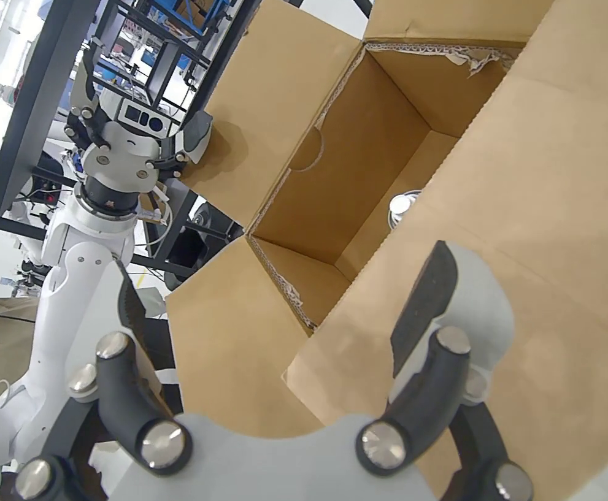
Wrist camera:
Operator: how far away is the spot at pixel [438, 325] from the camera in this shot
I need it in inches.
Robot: 3.1 inches.
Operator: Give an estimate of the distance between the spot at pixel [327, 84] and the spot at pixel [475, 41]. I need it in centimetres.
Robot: 12.7 centimetres.
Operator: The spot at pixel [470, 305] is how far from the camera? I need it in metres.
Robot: 0.079 metres.
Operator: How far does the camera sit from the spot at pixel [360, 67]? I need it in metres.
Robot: 0.269 metres.
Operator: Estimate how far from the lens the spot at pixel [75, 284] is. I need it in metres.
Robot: 0.351 metres.
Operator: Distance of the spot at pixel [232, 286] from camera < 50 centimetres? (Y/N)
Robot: Y.
